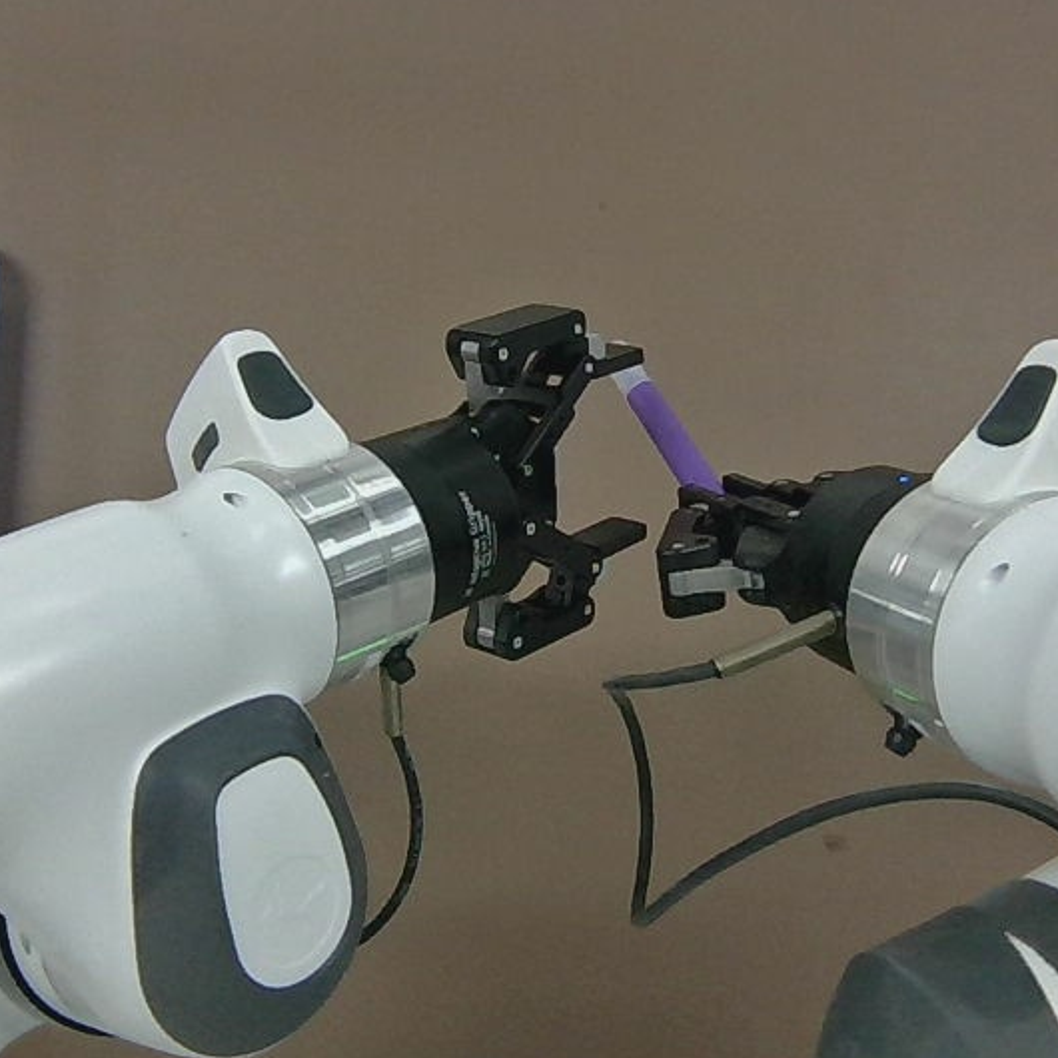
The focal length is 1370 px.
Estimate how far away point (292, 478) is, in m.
0.471
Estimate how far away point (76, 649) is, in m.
0.393
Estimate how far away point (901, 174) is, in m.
0.919
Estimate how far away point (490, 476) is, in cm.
53.1
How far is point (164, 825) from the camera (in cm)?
40.2
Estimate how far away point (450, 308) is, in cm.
89.7
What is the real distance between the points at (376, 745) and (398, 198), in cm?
35.6
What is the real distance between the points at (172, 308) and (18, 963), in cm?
52.7
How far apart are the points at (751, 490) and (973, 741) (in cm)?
21.2
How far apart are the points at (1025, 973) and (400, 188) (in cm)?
68.9
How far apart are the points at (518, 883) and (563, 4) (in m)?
0.578
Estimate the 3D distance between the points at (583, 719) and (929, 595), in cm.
48.1
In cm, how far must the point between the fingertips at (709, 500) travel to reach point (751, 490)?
3.1
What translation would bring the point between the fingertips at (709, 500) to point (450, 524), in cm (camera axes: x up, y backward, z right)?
-0.5, 11.3, -10.6
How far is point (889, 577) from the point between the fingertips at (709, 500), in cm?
20.4
